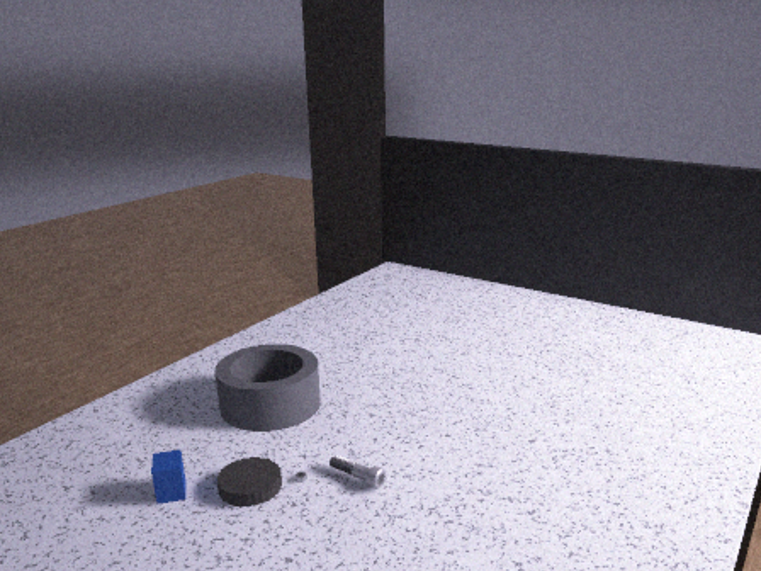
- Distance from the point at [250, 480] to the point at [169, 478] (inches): 3 in
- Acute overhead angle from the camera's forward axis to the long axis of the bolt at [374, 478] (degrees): 55 deg
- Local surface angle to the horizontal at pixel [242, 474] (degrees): 0 deg
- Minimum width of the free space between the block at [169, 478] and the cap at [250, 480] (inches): 1 in
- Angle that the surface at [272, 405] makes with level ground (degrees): 90 deg
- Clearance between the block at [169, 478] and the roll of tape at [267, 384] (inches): 4 in
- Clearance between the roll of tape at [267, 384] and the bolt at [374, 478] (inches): 3 in
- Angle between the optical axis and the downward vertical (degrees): 70 deg
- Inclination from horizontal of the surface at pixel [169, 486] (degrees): 90 deg
